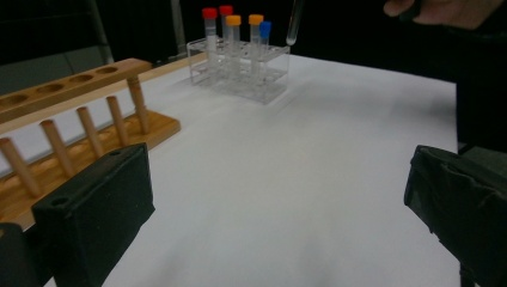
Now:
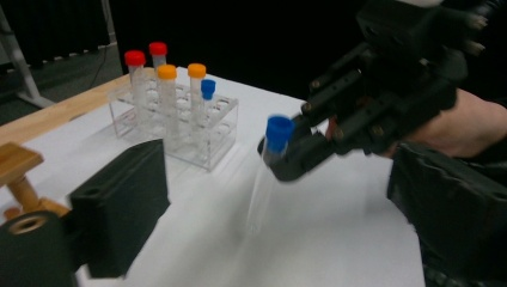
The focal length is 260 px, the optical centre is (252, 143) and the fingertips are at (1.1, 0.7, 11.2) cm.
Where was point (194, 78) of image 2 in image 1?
[253, 24]
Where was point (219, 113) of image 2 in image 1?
[273, 53]
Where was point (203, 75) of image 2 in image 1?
[261, 22]
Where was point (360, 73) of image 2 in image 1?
out of view
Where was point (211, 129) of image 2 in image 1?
[267, 65]
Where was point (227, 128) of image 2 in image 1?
[279, 74]
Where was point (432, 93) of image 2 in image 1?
out of view
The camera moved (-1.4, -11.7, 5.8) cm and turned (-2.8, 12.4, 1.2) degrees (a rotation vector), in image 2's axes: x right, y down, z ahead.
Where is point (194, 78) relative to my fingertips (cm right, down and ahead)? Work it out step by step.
Same point in image 1: (253, 24)
Lens distortion: small
With the camera's turn undone = (253, 24) rotated by (2.8, -12.4, -1.2) degrees = (192, 6)
Shift in y = 6 - 78 = -72 px
Pixels from centre = 6 - 143 = -137 px
Depth = (focal length · move down - pixels from centre · move ahead) / shift = (260 · (-11.7) - (-137) · 5.8) / (-72) = (-3042 - (-794.6)) / (-72) = -2247.4 / (-72) = 31.2 cm
Right of the camera = (x - centre x) · depth / focal length = (194 - 252) · 31.2 / 260 = -7.0 cm
Down from the camera = (y - centre y) · depth / focal length = (78 - 143) · 31.2 / 260 = -7.8 cm
From the fingertips = (right, down, depth) - fingertips = (-7.0, -7.8, 31.2) - (1.1, 0.7, 11.2) = (-8.1, -8.5, 20.0) cm
Between the fingers? no
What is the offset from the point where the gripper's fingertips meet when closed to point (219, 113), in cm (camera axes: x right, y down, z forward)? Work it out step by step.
Same point in image 1: (273, 53)
Lens distortion: small
With the camera's turn undone = (273, 53) rotated by (2.8, -12.4, -1.2) degrees = (214, 38)
Shift in y = 38 - 113 = -75 px
Pixels from centre = 38 - 143 = -105 px
Depth = (focal length · move down - pixels from centre · move ahead) / shift = (260 · (-11.7) - (-105) · 5.8) / (-75) = (-3042 - (-609)) / (-75) = -2433 / (-75) = 32.4 cm
Right of the camera = (x - centre x) · depth / focal length = (219 - 252) · 32.4 / 260 = -4.1 cm
Down from the camera = (y - centre y) · depth / focal length = (113 - 143) · 32.4 / 260 = -3.7 cm
From the fingertips = (right, down, depth) - fingertips = (-4.1, -3.7, 32.4) - (1.1, 0.7, 11.2) = (-5.2, -4.4, 21.2) cm
Between the fingers? no
